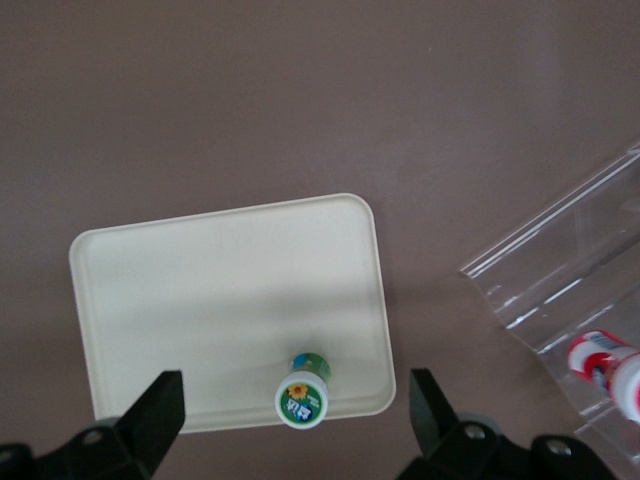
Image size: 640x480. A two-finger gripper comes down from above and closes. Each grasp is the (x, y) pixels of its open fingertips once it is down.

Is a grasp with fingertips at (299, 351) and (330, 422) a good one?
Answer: Yes

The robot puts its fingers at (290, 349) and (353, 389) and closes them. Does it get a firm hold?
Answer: No

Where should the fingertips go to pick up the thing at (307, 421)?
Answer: [[271, 381], [337, 402]]

